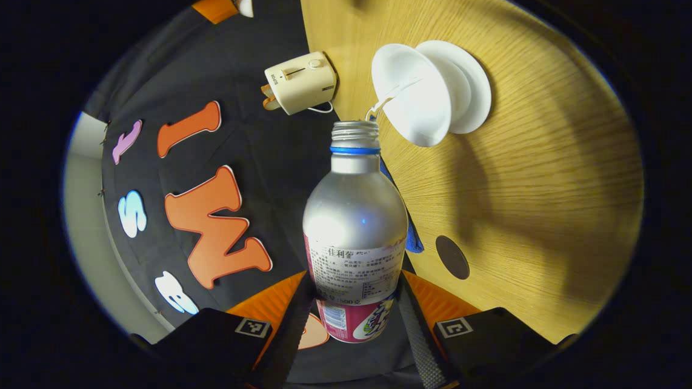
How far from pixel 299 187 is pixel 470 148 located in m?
0.463

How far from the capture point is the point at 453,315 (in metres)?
0.069

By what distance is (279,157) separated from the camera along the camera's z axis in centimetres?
53.1

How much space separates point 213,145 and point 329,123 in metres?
0.362

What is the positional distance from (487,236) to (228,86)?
0.688 metres

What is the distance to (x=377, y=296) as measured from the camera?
9.9 centimetres

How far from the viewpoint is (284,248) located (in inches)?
20.05

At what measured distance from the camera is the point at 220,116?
1.432 ft

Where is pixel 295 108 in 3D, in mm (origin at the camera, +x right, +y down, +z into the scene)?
(-132, -254, 446)

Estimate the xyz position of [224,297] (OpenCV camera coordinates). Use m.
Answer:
(-0.404, 0.381, 0.457)

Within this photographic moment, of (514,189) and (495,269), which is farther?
(495,269)

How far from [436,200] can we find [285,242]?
41.6 centimetres

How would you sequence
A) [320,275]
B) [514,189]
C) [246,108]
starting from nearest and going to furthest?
1. [320,275]
2. [514,189]
3. [246,108]

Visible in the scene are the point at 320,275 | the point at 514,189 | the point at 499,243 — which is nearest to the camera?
the point at 320,275

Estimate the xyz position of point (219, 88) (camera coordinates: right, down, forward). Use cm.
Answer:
(-36.9, -35.0, 39.1)

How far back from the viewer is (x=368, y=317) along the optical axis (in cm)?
10.4

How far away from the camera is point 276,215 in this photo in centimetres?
52.4

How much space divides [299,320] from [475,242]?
238 mm

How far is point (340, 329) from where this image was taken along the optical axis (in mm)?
111

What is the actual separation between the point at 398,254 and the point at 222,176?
0.594 meters

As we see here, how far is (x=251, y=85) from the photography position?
41.3cm

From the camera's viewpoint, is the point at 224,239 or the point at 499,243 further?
the point at 224,239

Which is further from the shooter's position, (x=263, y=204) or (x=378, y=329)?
(x=263, y=204)
